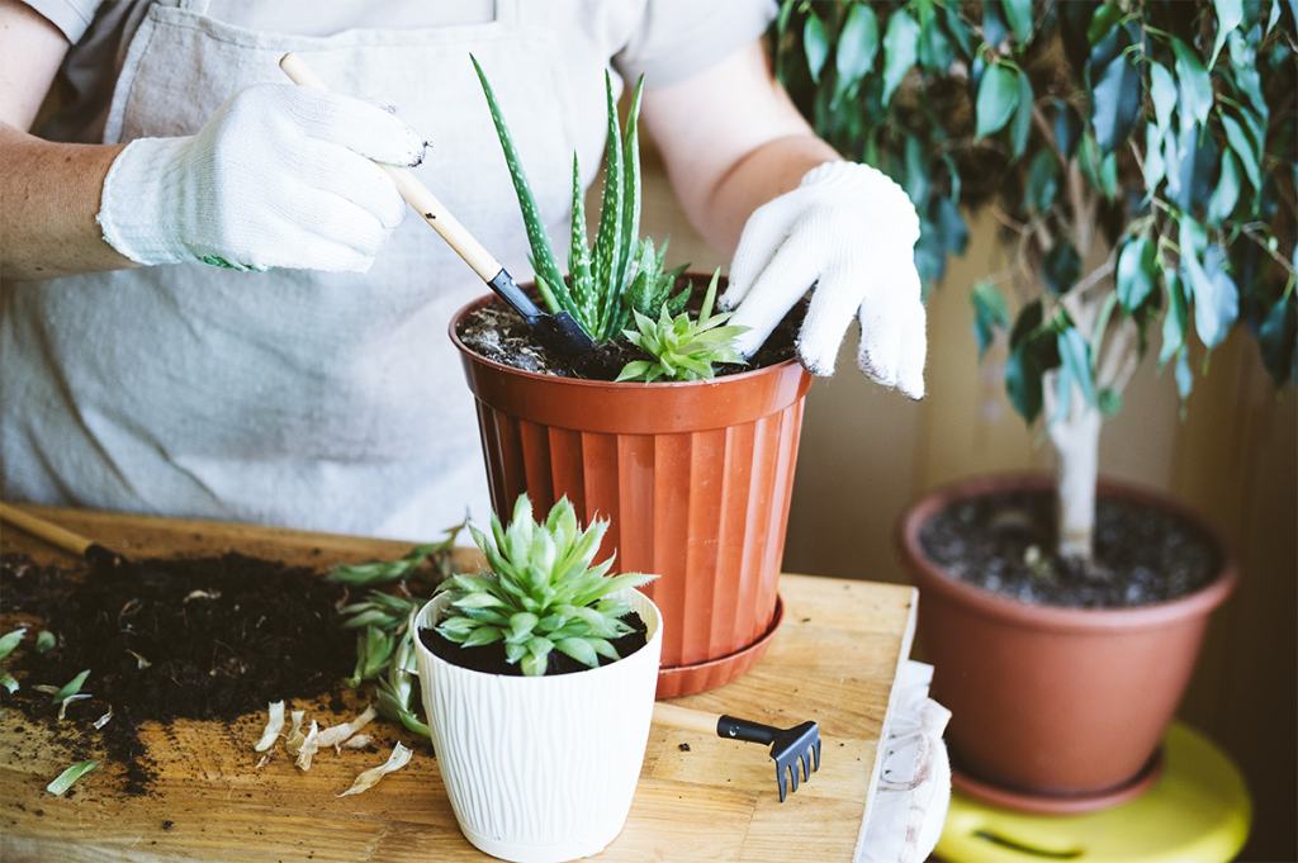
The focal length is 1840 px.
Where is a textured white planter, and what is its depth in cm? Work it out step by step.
Pixel: (541, 748)
Endpoints: (443, 773), (650, 714)
Size in pixels = √((650 − 443)² + (773 − 714)²) = 215 px
Actual size ≈ 10.6 cm
Depth = focal length × actual size / size in pixels = 1840 × 10.6 / 215 = 90.7 cm
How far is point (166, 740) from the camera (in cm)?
101.6
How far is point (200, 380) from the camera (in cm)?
131.1
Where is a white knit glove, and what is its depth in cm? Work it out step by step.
Pixel: (264, 185)
Endpoints: (100, 212), (422, 157)
Size in pixels = √((422 − 100)² + (212 − 157)²) = 327 px
Actual size ≈ 17.8 cm
Depth = focal length × actual size / size in pixels = 1840 × 17.8 / 327 = 100.2 cm
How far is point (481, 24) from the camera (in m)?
1.221
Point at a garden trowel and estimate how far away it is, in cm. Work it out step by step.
Pixel: (467, 245)
Endpoints: (282, 57), (581, 354)
Size in pixels = √((581 − 282)² + (354 − 57)²) = 421 px
Actual size ≈ 23.1 cm
Depth = focal length × actual size / size in pixels = 1840 × 23.1 / 421 = 101.0 cm
